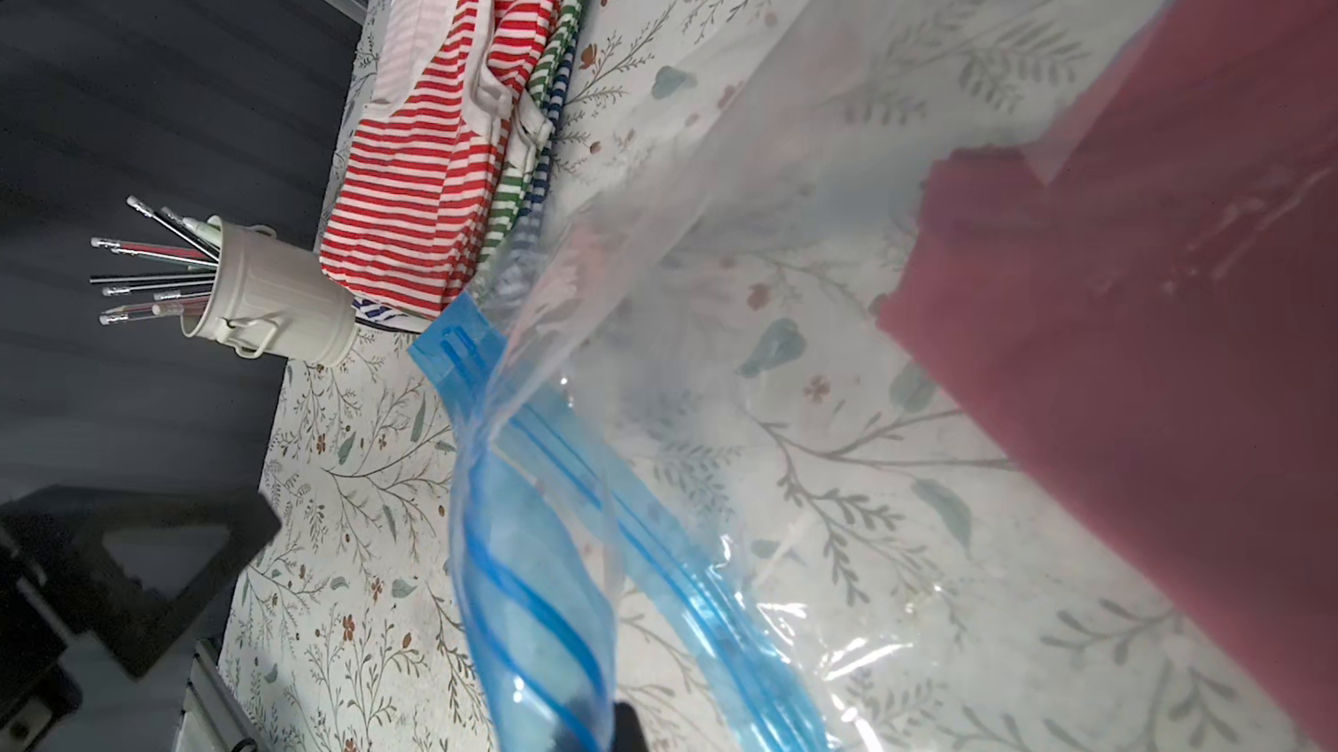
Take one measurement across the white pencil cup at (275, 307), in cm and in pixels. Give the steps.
Actual size ≈ 8.9 cm
Opposite edges: (257, 357), (297, 248)
Apparent size = √((297 − 257)² + (357 − 248)²) = 116 px
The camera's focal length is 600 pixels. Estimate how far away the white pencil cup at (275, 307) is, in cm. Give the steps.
Distance from the camera = focal length × actual size / apparent size = 600 × 8.9 / 116 = 46.0 cm
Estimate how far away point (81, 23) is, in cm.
53.3
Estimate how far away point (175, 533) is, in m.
0.178
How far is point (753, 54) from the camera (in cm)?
28.9
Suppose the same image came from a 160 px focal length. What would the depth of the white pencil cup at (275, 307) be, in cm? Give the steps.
Distance from the camera = focal length × actual size / apparent size = 160 × 8.9 / 116 = 12.3 cm
